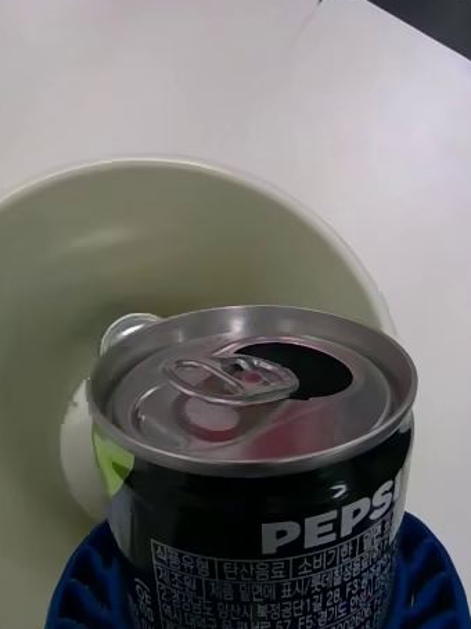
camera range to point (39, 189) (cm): 23
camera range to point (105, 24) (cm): 54
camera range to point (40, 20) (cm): 53
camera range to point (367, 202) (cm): 51
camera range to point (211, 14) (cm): 56
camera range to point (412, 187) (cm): 53
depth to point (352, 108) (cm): 55
